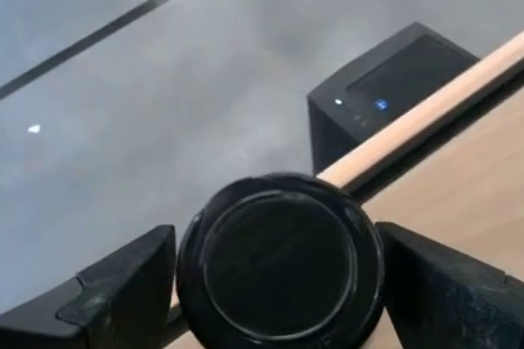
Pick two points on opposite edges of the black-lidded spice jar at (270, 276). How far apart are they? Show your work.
True size ≈ 4.3 cm
Opposite edges: (177, 276), (384, 276)
Size in the image = 384 − 177 = 207 px
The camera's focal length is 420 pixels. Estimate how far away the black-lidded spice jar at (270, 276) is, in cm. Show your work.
Distance from the camera = focal length × true size ÷ size in the image = 420 × 4.3 ÷ 207 = 8.7 cm
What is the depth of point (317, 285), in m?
0.083
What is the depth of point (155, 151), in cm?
131.5
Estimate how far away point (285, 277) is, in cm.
8.5
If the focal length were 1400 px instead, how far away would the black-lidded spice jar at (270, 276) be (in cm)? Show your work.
Distance from the camera = focal length × true size ÷ size in the image = 1400 × 4.3 ÷ 207 = 29.1 cm
